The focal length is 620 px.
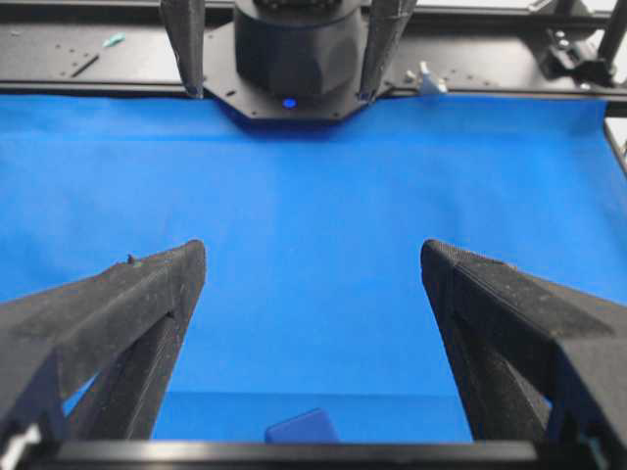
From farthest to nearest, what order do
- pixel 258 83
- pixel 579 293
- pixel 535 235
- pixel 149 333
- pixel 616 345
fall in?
1. pixel 258 83
2. pixel 535 235
3. pixel 149 333
4. pixel 579 293
5. pixel 616 345

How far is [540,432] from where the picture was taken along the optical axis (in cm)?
12.1

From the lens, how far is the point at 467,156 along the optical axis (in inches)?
23.46

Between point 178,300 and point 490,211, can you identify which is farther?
point 490,211

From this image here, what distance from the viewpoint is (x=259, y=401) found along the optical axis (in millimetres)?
438

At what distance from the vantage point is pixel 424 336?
18.64 inches

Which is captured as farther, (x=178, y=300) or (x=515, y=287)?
(x=178, y=300)

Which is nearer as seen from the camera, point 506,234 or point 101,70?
point 506,234

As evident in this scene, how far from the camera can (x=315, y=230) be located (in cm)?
53.5

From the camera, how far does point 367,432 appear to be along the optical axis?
0.424 meters

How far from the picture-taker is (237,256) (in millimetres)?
517

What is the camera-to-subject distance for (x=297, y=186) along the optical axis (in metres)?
0.565

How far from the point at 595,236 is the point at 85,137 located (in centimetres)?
47.6

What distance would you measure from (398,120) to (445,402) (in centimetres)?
28.7

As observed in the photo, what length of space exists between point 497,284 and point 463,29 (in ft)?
2.252

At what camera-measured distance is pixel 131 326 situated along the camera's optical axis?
117 millimetres

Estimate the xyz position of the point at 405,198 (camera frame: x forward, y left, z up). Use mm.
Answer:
(561, -92, 29)

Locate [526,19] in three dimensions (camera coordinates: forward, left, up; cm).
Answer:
(74.2, -26.7, 25.3)

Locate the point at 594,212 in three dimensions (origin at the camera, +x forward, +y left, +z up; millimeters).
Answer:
(555, -260, 16)

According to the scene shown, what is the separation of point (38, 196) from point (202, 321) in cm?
20.1

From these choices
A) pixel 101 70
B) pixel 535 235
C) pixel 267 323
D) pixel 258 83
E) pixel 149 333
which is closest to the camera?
pixel 149 333

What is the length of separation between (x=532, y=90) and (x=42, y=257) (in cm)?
49.6

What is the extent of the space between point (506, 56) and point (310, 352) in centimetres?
44.3
